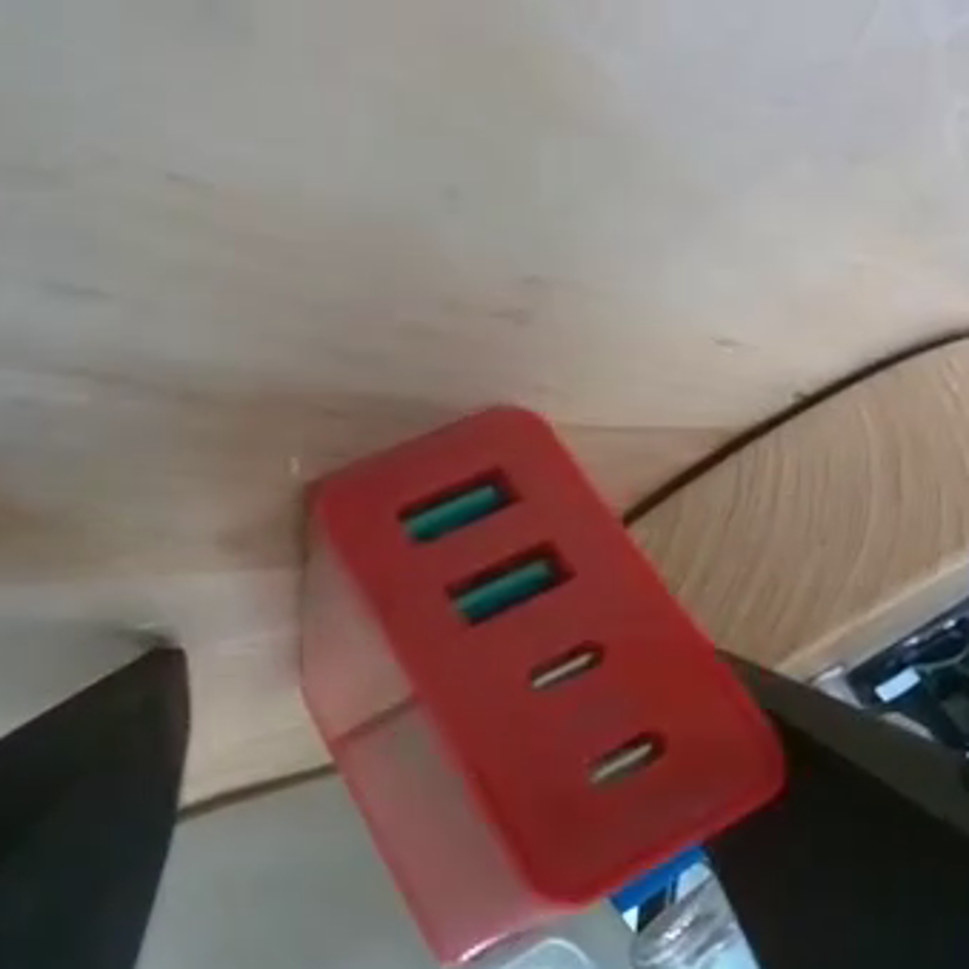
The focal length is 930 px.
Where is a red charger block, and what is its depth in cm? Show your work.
Location: (550, 733)
Endpoints: (395, 450), (624, 882)
Apparent size = sqrt((624 - 395)^2 + (882 - 450)^2) = 489 px
Real size: about 4.5 cm
Depth = focal length * real size / apparent size = 930 * 4.5 / 489 = 8.6 cm
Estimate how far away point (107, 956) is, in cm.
8.0
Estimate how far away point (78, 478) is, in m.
0.078
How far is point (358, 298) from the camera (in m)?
0.076
